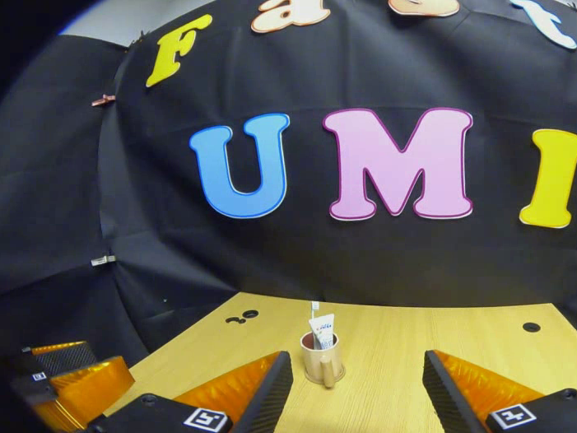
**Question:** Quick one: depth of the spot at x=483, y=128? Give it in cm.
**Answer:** It's 47 cm away.

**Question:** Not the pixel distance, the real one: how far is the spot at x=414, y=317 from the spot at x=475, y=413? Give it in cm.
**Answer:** Somewhere around 70 cm.

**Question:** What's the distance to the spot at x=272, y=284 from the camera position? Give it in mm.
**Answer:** It's 888 mm away.

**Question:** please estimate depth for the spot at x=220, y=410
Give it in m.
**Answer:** About 0.08 m from the camera.

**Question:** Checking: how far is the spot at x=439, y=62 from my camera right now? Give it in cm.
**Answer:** It's roughly 48 cm from the lens.

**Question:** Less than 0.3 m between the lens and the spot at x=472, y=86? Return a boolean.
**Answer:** False

